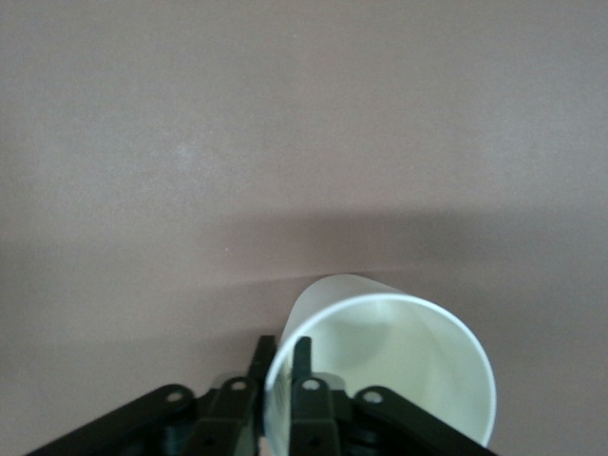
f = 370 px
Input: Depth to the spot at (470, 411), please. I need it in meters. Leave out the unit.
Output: 0.132
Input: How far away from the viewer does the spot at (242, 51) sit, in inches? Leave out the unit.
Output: 7.3
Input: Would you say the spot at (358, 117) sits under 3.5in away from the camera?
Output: No
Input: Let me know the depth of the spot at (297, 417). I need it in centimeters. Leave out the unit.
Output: 9.6
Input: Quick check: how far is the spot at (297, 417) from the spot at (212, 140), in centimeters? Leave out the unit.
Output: 14.1
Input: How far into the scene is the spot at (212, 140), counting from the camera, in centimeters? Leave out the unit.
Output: 18.8
